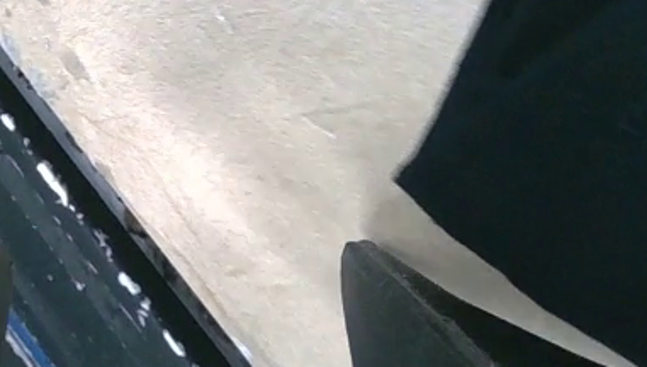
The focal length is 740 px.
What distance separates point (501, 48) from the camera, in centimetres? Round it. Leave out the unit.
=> 12
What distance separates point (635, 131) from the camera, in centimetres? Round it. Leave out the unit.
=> 11
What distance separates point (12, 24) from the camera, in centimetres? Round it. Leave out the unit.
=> 19
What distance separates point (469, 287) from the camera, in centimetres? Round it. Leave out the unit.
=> 15
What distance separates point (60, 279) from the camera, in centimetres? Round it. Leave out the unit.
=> 21
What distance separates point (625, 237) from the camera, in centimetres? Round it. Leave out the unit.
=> 12
